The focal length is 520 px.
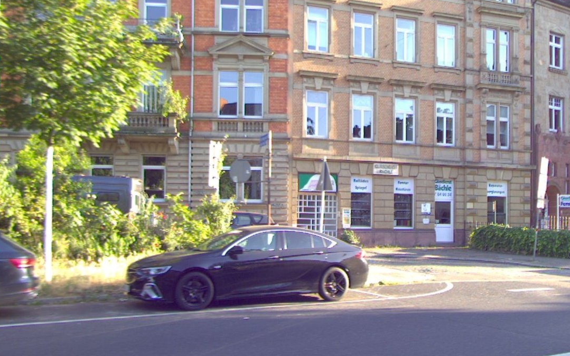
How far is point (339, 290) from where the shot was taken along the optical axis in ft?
34.0

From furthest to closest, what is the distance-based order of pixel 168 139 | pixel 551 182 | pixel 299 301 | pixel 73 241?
1. pixel 551 182
2. pixel 168 139
3. pixel 73 241
4. pixel 299 301

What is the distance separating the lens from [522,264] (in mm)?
18091

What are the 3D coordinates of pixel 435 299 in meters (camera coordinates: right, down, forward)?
(2.95, 2.28, 9.94)

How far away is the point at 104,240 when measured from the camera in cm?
1484

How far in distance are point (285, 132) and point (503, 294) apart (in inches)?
601

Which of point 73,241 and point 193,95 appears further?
point 193,95

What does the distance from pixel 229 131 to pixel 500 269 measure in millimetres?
13339

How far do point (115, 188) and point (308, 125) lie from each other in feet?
39.3

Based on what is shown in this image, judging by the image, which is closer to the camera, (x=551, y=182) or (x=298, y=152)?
(x=298, y=152)

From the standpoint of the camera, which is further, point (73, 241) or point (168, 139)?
point (168, 139)

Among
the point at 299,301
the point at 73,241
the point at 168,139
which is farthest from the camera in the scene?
the point at 168,139

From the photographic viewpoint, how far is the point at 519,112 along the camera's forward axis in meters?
27.7

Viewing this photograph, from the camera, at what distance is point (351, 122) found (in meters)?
30.4

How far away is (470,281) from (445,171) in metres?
14.1

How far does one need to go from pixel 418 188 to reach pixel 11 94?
19371mm

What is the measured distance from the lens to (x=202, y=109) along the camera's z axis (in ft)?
80.3

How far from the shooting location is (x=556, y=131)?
2879cm

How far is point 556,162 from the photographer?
28529 mm

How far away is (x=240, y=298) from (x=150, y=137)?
1576 centimetres

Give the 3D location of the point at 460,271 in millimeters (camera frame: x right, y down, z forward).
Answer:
(5357, 2735, 15434)

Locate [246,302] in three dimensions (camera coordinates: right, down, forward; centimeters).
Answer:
(-72, 224, 965)

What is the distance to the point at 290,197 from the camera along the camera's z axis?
2440cm
